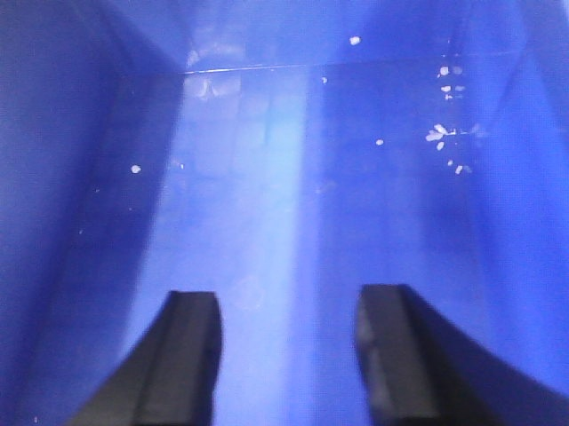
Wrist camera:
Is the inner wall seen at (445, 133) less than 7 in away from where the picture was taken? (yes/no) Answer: no
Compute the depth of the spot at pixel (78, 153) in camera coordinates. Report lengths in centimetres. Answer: about 36.7 cm
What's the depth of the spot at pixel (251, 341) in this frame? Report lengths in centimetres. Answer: about 29.5 cm
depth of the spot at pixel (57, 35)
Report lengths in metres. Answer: about 0.347 m
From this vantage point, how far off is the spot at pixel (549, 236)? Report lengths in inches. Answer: about 8.2 in
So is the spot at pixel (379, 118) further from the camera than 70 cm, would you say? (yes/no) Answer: no
